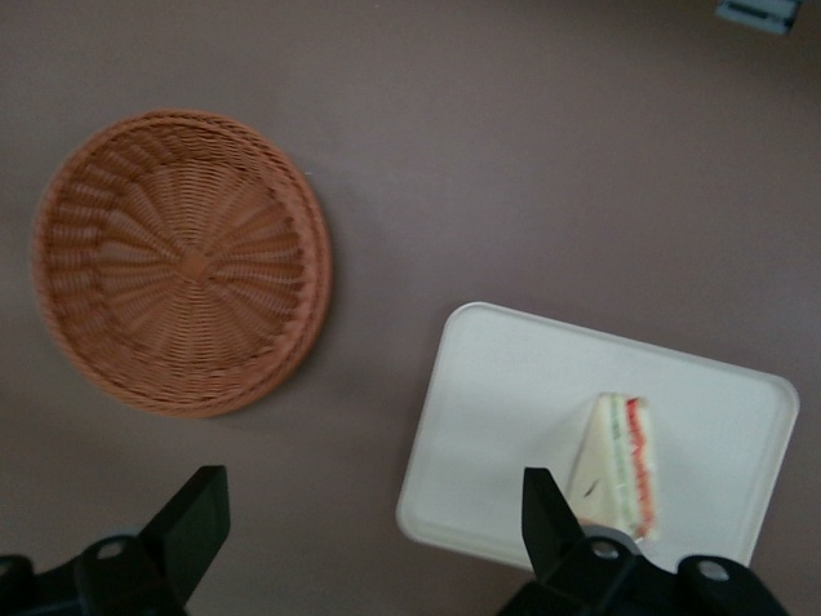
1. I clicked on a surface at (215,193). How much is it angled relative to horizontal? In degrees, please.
1
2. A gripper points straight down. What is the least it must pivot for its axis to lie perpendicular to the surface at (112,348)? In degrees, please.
54
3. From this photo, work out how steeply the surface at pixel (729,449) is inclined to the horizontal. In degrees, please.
0
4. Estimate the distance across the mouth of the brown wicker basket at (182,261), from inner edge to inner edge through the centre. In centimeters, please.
27
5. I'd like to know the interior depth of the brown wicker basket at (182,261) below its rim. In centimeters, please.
5
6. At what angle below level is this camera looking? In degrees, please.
86
